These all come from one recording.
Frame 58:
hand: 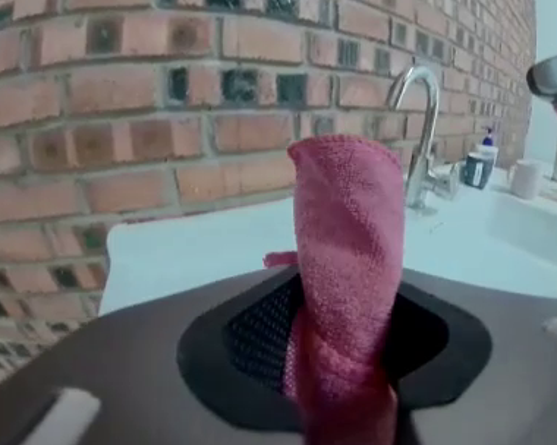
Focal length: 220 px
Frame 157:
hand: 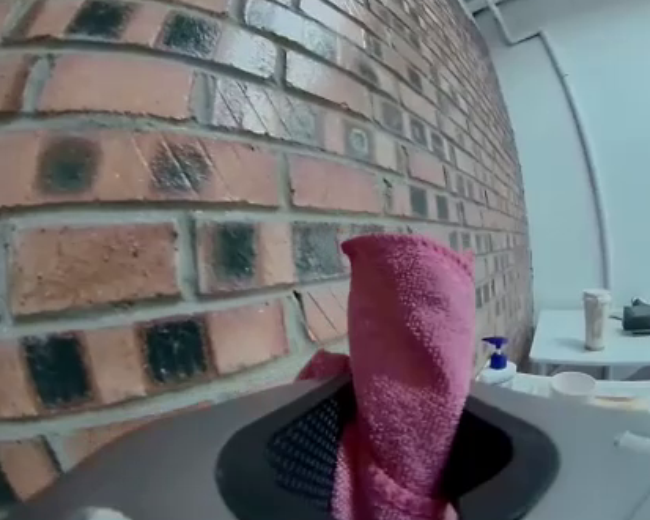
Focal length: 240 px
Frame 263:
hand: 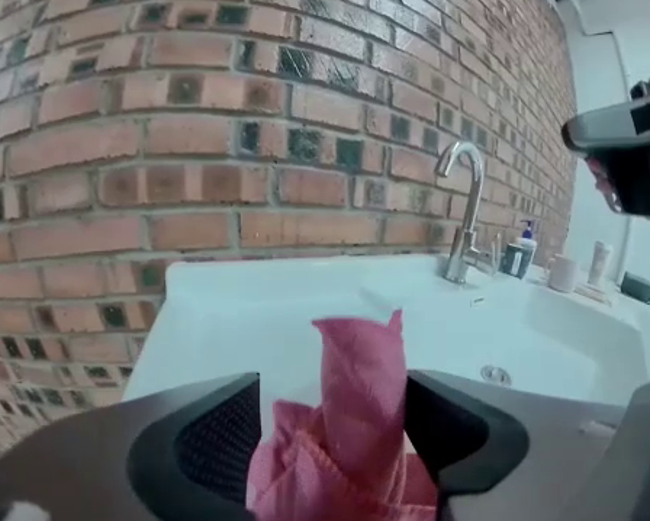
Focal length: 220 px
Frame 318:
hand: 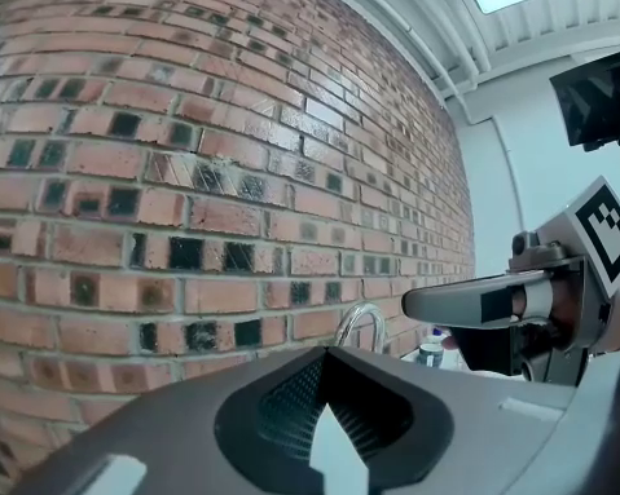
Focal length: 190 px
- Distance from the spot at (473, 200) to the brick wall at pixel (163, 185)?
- 1767 mm
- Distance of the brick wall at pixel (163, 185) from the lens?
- 244 mm
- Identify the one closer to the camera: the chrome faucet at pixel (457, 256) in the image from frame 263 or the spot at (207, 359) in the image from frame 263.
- the spot at (207, 359) in the image from frame 263
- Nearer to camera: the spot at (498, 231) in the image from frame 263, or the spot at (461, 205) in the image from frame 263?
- the spot at (461, 205) in the image from frame 263
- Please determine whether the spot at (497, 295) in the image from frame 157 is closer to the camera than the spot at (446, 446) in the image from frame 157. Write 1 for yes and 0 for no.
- 0
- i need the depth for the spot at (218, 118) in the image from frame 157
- 165 mm
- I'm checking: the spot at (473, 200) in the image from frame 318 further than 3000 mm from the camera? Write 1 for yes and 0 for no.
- 0
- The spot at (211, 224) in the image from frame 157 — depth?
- 164 mm
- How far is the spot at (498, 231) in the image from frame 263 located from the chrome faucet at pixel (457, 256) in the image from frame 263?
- 312 mm
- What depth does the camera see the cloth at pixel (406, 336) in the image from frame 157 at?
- 70 mm
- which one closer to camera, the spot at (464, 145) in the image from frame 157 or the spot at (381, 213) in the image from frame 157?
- the spot at (381, 213) in the image from frame 157
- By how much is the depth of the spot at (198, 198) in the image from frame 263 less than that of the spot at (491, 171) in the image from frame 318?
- 832 mm
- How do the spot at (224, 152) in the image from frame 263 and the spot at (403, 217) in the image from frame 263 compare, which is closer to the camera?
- the spot at (224, 152) in the image from frame 263
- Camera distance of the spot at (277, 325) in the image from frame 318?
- 327 mm
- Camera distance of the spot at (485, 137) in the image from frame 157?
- 577 mm
